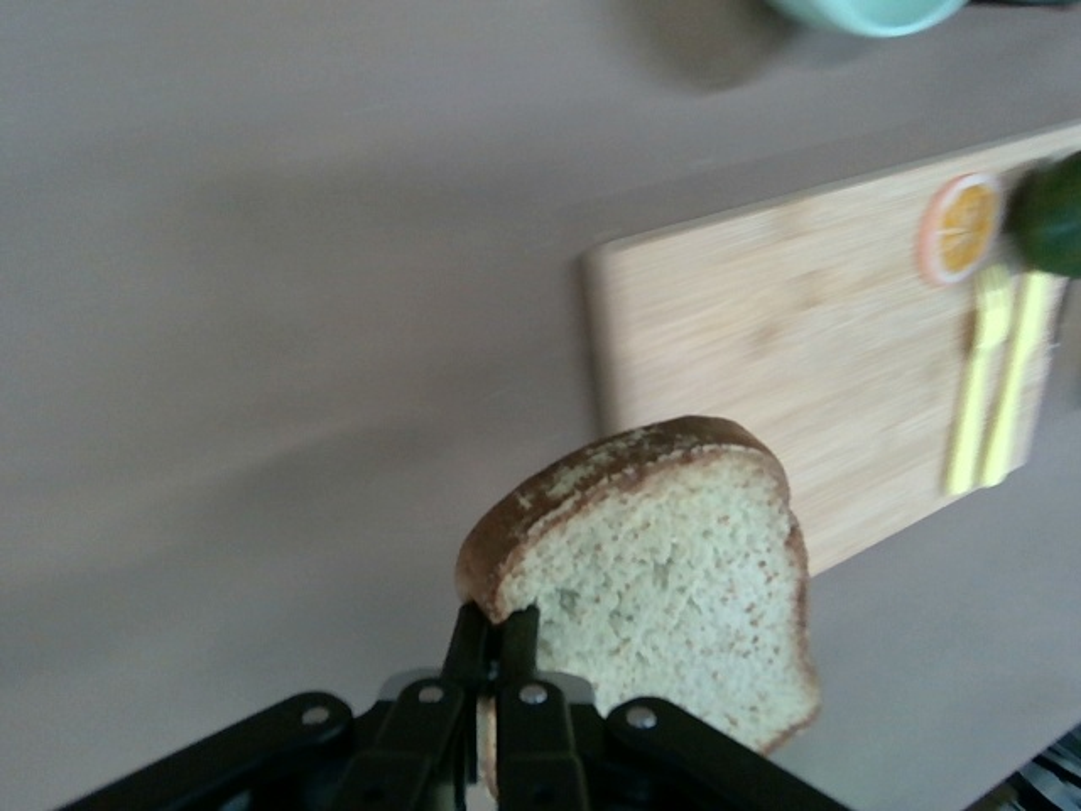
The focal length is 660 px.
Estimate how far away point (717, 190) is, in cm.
29.4
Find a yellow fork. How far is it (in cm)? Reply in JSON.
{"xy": [992, 279], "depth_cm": 37.2}
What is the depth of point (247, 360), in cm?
23.5
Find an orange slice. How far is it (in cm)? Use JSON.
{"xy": [963, 220], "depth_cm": 34.4}
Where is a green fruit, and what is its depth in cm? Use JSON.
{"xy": [1044, 218], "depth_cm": 33.1}
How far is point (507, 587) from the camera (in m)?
0.152
